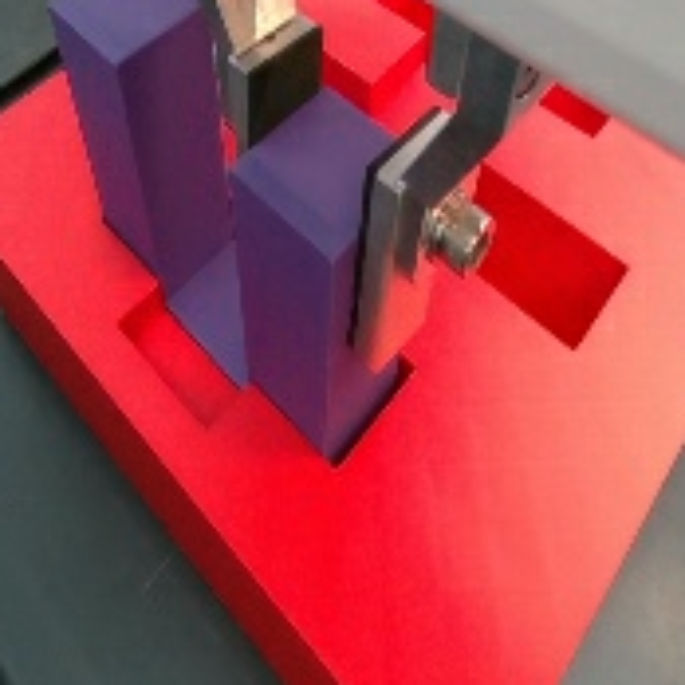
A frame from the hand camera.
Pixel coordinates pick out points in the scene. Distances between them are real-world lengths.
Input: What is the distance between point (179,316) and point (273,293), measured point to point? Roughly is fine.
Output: 6 cm
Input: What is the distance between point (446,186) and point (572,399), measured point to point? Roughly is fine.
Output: 8 cm
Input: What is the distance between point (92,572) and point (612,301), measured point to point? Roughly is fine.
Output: 18 cm
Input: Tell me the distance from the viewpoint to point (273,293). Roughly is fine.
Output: 14 cm
